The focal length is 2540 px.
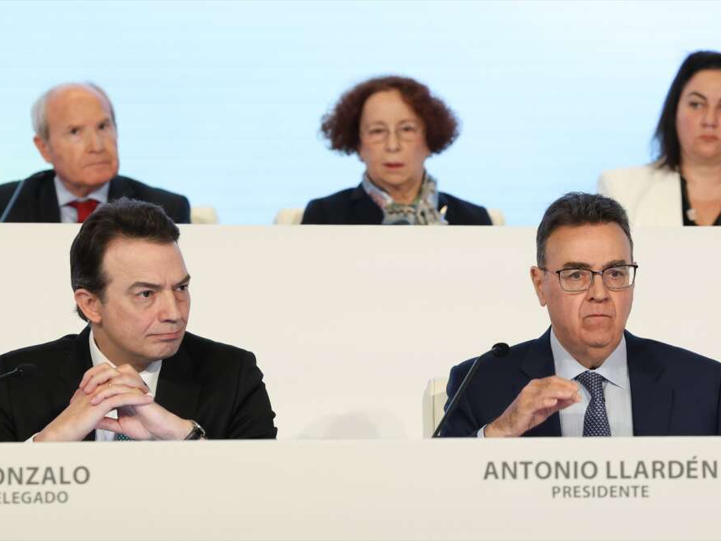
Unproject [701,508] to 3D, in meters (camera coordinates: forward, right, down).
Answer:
(2.95, 0.40, 0.28)

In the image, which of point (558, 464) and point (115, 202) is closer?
point (558, 464)

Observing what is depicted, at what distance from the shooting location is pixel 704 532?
2.94m

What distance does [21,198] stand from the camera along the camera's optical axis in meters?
7.57

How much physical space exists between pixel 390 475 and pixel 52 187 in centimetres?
474

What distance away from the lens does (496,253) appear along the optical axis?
6416 millimetres

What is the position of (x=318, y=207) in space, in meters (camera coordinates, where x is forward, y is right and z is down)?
(7.53, -0.13, -0.19)

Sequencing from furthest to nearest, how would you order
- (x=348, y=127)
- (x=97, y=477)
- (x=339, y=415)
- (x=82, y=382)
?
(x=348, y=127) → (x=339, y=415) → (x=82, y=382) → (x=97, y=477)

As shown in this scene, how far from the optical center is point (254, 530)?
298 centimetres

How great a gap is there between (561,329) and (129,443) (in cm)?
171

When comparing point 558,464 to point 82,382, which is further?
point 82,382

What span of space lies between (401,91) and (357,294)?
5.76 ft

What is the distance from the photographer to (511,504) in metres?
2.97

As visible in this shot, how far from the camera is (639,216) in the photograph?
7.35 meters

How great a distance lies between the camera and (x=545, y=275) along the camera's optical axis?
463cm

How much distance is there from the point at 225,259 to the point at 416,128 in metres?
1.59

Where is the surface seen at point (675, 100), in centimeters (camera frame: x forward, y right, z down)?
(746, 92, -50)

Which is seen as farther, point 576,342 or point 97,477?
point 576,342

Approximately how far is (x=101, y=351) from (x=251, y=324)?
1.53 m

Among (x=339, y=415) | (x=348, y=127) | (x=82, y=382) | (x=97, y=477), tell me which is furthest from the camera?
(x=348, y=127)

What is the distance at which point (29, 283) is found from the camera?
630 cm

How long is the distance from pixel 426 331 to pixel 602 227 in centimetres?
179

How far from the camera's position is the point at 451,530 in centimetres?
297
